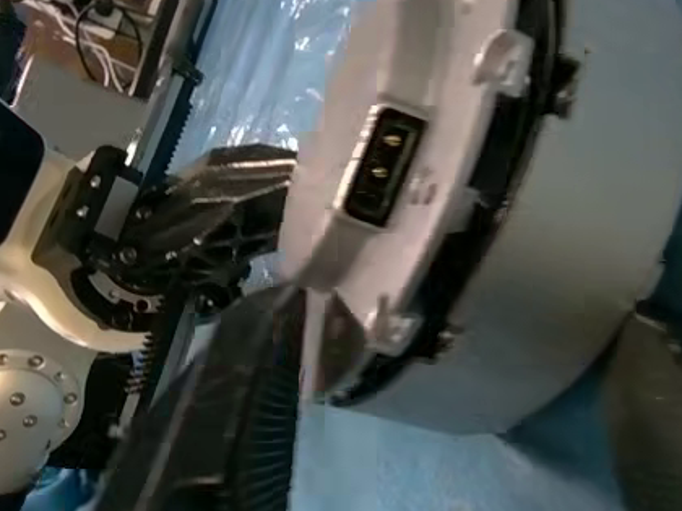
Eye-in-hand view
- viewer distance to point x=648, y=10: 85 millimetres
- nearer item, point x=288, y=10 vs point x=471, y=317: point x=471, y=317
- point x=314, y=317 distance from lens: 103 millimetres
